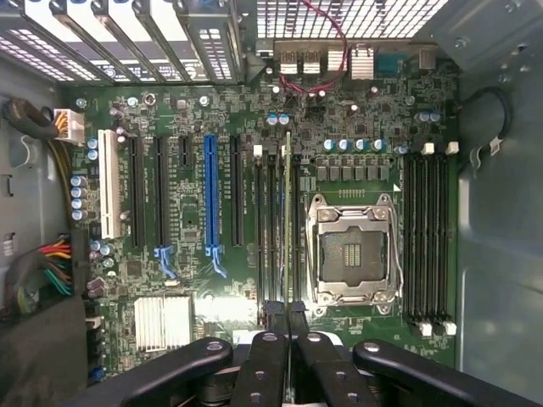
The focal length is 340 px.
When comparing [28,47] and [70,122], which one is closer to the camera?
[28,47]

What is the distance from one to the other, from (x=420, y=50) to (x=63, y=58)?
0.837 feet

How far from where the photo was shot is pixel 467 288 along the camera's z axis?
0.28 m

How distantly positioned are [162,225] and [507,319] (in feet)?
0.87

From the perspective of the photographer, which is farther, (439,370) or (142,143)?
(142,143)

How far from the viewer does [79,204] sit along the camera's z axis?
0.27 m

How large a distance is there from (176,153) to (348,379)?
234 mm

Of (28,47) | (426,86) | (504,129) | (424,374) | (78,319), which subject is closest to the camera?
(424,374)

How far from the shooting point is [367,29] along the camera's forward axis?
0.23 meters

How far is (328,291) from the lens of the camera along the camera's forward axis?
280 millimetres

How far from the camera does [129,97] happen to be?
274 millimetres

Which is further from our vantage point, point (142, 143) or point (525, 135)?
point (142, 143)

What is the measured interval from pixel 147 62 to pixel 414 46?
196mm

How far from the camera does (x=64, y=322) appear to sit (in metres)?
0.23

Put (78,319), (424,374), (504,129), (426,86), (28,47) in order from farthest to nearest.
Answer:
(426,86)
(78,319)
(504,129)
(28,47)
(424,374)

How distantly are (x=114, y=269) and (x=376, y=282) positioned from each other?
22.1 centimetres

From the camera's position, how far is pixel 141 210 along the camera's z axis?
0.28 metres

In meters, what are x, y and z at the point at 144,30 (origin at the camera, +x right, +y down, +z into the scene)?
(-0.070, -0.098, 0.183)

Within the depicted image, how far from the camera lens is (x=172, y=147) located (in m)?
0.28

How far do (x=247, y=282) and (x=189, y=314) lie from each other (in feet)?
0.18

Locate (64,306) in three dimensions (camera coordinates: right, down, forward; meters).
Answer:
(-0.146, 0.070, 0.234)

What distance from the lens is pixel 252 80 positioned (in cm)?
27.6

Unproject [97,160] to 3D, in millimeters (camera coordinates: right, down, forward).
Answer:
(-143, -38, 273)
